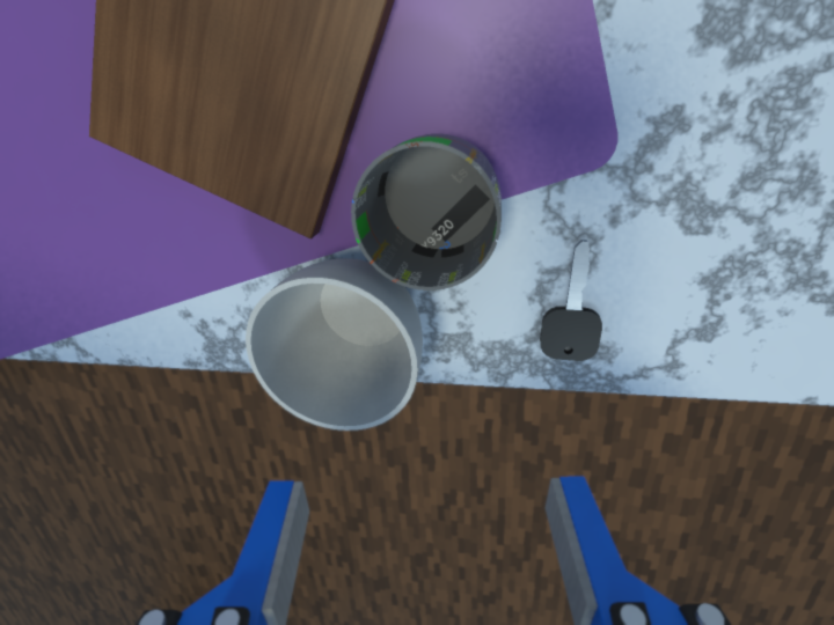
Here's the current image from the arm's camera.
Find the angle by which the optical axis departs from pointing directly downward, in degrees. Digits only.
29
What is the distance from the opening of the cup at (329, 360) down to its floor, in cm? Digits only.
4.5
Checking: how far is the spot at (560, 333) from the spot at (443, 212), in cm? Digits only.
7.4
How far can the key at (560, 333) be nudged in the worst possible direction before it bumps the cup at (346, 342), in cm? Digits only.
5.3
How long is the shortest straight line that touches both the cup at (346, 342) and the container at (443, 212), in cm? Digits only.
0.5
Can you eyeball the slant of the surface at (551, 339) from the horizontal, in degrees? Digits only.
0
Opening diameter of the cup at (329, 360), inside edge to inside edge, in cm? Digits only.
6.3
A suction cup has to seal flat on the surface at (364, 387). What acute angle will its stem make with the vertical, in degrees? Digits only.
77
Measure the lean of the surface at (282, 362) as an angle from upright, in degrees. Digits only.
6
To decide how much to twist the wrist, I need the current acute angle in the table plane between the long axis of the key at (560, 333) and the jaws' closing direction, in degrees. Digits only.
89
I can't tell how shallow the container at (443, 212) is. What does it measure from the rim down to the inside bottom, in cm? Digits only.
3.5
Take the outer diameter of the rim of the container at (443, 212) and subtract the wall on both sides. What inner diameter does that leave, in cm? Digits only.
4.7
